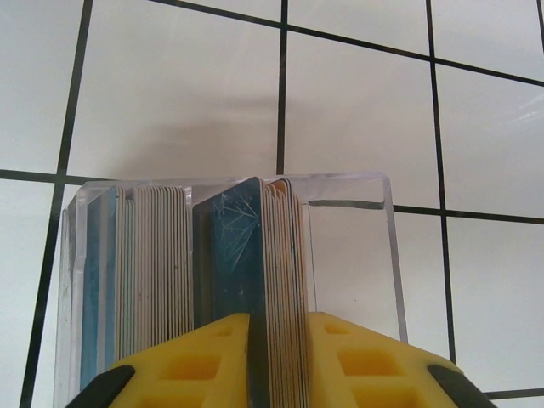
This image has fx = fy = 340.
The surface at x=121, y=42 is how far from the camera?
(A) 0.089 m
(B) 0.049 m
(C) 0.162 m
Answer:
C
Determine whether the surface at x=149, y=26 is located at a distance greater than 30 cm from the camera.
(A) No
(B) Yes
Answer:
A
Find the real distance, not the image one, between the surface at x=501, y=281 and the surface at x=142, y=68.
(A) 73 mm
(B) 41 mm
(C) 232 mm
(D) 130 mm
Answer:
C
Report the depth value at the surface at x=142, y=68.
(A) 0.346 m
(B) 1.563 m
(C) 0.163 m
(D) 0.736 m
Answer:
C
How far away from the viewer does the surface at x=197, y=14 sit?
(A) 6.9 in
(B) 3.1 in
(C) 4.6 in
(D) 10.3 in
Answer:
A
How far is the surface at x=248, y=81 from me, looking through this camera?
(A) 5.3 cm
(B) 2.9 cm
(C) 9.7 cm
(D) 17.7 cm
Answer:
D
